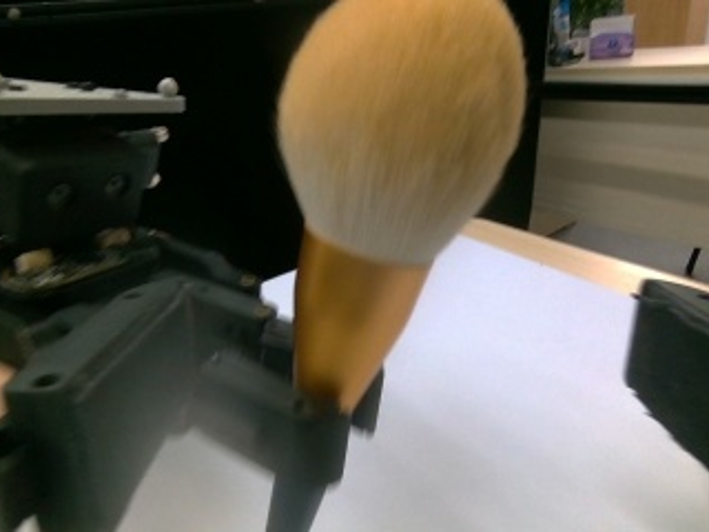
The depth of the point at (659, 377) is 8.4 centimeters.
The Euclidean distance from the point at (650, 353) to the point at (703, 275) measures 189.6 centimeters.
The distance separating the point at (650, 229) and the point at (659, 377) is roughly 162.5 centimeters.
